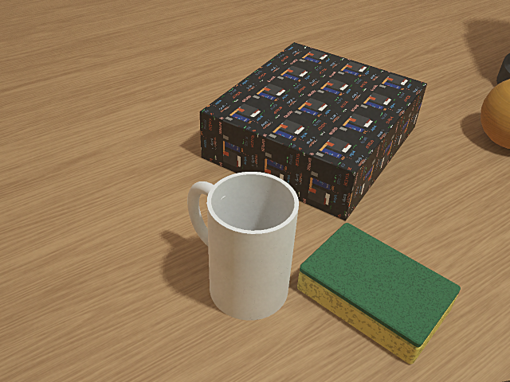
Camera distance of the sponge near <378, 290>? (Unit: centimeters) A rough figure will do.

41 cm

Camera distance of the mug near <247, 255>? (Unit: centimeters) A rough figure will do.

37 cm

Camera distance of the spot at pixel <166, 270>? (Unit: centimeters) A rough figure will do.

45 cm

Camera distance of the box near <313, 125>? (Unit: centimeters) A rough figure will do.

52 cm

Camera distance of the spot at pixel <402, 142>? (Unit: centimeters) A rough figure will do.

60 cm

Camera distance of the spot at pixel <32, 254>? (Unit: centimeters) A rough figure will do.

46 cm

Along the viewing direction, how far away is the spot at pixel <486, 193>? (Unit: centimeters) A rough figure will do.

55 cm

